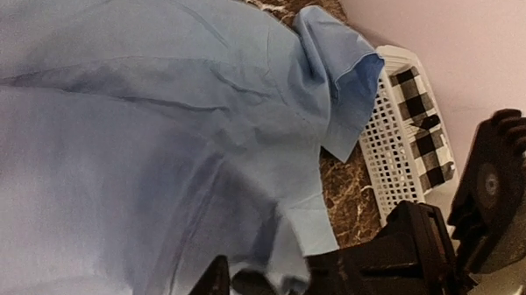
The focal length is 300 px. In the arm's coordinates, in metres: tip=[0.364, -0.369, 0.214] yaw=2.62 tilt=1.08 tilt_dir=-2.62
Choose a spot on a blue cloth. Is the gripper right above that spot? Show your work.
Blue cloth: at (168, 111)
Where the gripper would land: (128, 244)
Gap right in the picture ≈ 0.025 m
Gap up in the picture ≈ 0.132 m
Picture right, in the arm's axes = (cos(yaw), sin(yaw)) = (cos(2.62), sin(2.62)) = (-0.867, 0.498)
Picture up, in the arm's axes = (-sin(yaw), cos(yaw)) = (-0.498, -0.867)
Move = gap right × picture right + gap up × picture up = 0.025 × (-0.867, 0.498) + 0.132 × (-0.498, -0.867) = (-0.087, -0.102) m
New position = tip + move = (0.364, -0.369) + (-0.087, -0.102) = (0.277, -0.471) m
Length of the move = √((-0.087)² + (-0.102)²) = 0.134 m
Lined up (within 0.02 m)? 0.134 ≥ 0.02, so no
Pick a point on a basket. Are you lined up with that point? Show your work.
Basket: at (384, 143)
Where the gripper would land: (128, 244)
Gap right in the picture ≈ 0.353 m
Gap up in the picture ≈ 0.153 m
Picture right, in the arm's axes = (cos(yaw), sin(yaw)) = (cos(2.62), sin(2.62)) = (-0.867, 0.498)
Picture up, in the arm's axes = (-sin(yaw), cos(yaw)) = (-0.498, -0.867)
Move = gap right × picture right + gap up × picture up = 0.353 × (-0.867, 0.498) + 0.153 × (-0.498, -0.867) = (-0.382, 0.043) m
New position = tip + move = (0.364, -0.369) + (-0.382, 0.043) = (-0.018, -0.326) m
Length of the move = √((-0.382)² + 0.043²) = 0.384 m
Lined up (within 0.02 m)? 0.384 ≥ 0.02, so no
